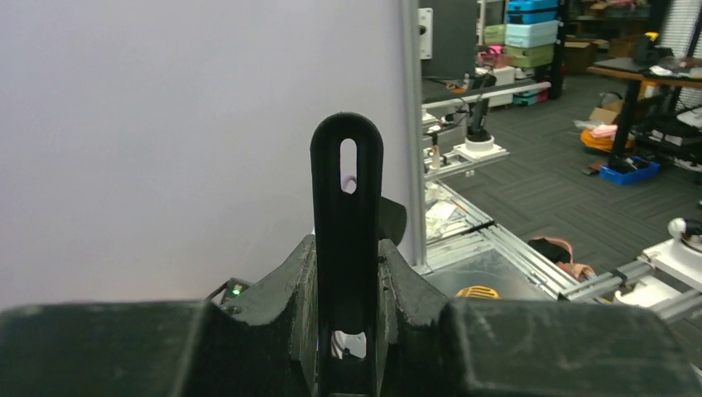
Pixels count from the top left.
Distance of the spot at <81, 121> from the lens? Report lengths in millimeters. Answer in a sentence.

The range from the camera to the spot at <81, 121> is 599 millimeters.

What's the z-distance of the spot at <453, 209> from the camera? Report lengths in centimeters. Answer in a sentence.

The estimated depth of the spot at <453, 209> from the camera is 120.9 centimeters.

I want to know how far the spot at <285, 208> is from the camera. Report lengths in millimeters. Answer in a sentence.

Measured from the camera, the spot at <285, 208> is 794 millimeters away.

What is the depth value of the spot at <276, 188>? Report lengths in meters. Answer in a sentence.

Along the camera's viewing axis, the spot at <276, 188> is 0.765 meters out.

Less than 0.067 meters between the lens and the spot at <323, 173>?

no

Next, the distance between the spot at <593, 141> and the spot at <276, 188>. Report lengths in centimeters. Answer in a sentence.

The straight-line distance between the spot at <593, 141> and the spot at <276, 188> is 350.8 centimeters.

